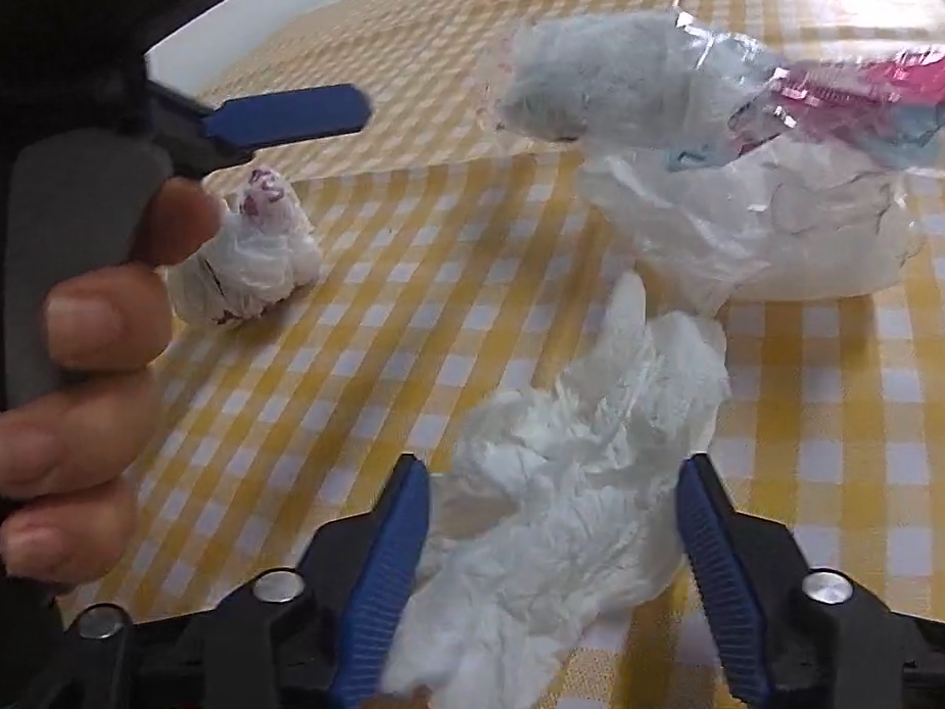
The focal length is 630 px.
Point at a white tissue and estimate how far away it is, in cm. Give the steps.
Pixel: (554, 512)
Opposite edges: (454, 451), (668, 583)
Apparent span = √((668 - 454)² + (583 - 451)²) = 251 px
Physical span ≈ 5.4 cm
Distance = focal length × physical span / apparent span = 630 × 5.4 / 251 = 13.6 cm
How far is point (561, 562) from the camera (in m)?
0.119
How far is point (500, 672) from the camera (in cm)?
10.9
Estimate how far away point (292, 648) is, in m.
0.065
